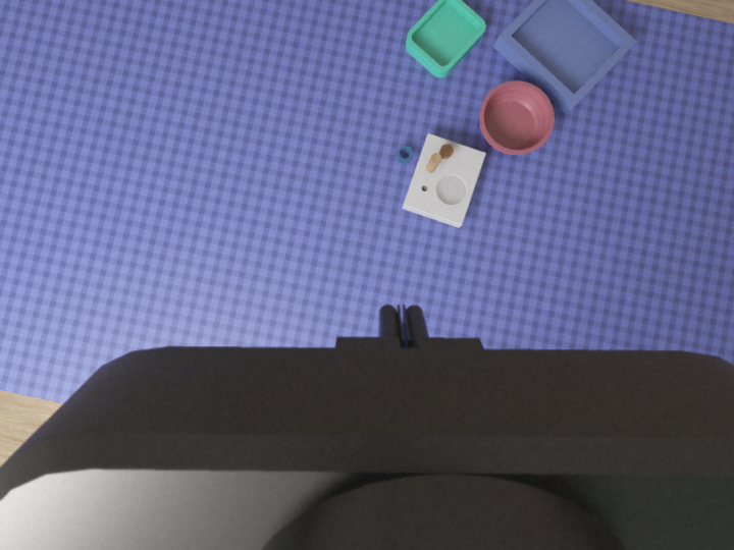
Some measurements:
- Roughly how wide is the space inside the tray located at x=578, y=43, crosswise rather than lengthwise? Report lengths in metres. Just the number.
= 0.077
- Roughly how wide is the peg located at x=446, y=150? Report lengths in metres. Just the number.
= 0.013
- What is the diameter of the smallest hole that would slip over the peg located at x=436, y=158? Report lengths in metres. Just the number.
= 0.010
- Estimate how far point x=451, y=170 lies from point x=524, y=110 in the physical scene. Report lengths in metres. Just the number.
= 0.104
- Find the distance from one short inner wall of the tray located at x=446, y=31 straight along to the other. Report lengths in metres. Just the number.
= 0.062
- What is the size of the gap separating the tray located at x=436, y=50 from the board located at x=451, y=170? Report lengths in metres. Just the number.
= 0.067
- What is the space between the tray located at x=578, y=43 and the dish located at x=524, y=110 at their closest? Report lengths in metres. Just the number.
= 0.015
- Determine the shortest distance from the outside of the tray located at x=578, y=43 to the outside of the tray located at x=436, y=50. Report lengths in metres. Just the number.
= 0.015
